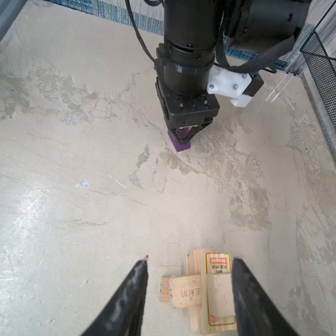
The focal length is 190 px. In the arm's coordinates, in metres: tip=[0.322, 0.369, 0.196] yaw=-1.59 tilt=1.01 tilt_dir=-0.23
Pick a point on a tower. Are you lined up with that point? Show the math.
Tower: pixel (217, 290)
Where the gripper would land if lowered straight down: (143, 277)
Error right in the image ≈ 0.058 m
Error up in the image ≈ -0.011 m
Image right, in the arm's axes = (cos(yaw), sin(yaw)) = (cos(-1.59), sin(-1.59)) = (-0.019, -1.000)
Image up, in the arm's axes = (-sin(yaw), cos(yaw)) = (1.000, -0.019)
Move = error right * image right + error up * image up = 0.058 * (-0.019, -1.000) + (-0.011) * (1.000, -0.019) = (-0.012, -0.058) m
New position = tip + move = (0.322, 0.369) + (-0.012, -0.058) = (0.310, 0.311) m
Length of the move = sqrt((-0.012)^2 + (-0.058)^2) = 0.059 m
Lined up (within 0.02 m)? 0.059 >= 0.02, so no
